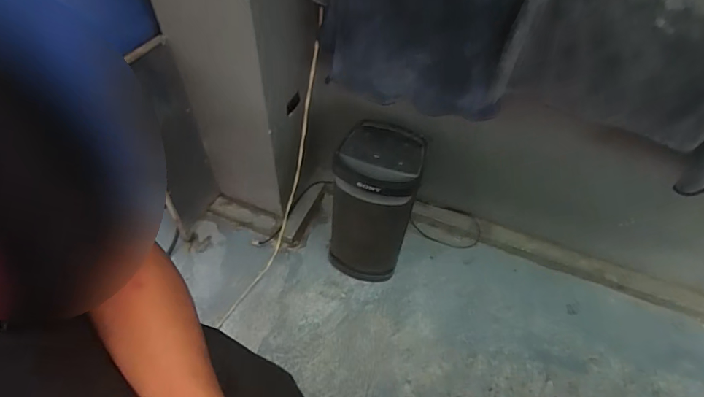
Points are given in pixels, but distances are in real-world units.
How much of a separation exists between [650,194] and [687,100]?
696 millimetres

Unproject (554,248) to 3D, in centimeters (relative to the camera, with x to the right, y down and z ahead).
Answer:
(88.0, 21.7, 173.2)

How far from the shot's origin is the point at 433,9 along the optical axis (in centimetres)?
91.8

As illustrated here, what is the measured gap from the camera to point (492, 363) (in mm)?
1518

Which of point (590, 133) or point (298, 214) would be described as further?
point (298, 214)

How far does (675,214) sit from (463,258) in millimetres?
790

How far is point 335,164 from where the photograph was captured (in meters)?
1.26

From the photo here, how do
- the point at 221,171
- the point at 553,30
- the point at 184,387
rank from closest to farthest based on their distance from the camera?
the point at 184,387 < the point at 553,30 < the point at 221,171

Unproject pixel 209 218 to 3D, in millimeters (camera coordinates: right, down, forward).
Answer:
(-618, 87, 1818)

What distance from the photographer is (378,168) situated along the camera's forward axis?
4.194ft

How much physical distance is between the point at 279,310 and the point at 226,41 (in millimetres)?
988

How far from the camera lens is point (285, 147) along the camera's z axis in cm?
148.2

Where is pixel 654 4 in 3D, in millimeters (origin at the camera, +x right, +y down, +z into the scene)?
(550, -353, 711)

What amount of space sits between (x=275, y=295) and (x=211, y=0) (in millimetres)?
1074

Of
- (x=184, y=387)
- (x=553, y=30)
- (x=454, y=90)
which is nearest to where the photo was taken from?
(x=184, y=387)

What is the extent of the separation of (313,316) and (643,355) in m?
1.28

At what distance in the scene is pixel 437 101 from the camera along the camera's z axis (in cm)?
114.6

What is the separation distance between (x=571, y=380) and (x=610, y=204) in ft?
2.22

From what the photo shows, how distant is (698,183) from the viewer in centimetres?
93.5

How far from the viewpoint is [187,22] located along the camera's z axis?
1169 mm

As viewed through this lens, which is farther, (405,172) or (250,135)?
(250,135)

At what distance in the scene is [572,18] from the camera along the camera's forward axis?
0.80 m

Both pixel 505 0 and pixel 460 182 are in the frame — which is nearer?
pixel 505 0
